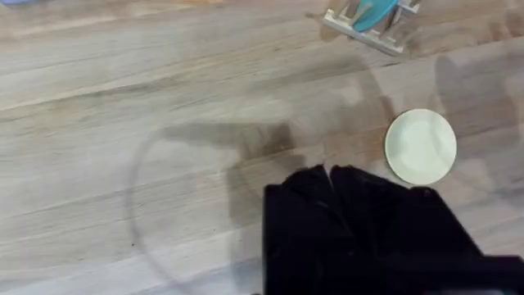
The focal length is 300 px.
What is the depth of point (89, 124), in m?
0.40
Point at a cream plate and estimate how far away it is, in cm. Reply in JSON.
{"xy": [420, 147], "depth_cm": 45.2}
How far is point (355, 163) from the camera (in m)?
0.45
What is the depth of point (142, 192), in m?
0.41
